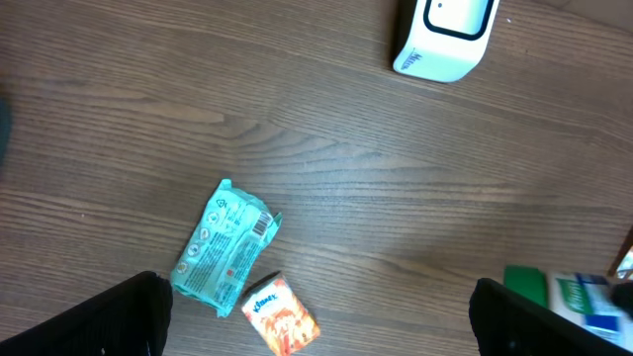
> how wide would u say the teal packet @ (x=238, y=226) is
A: 69 mm
B: 112 mm
C: 27 mm
D: 43 mm
A
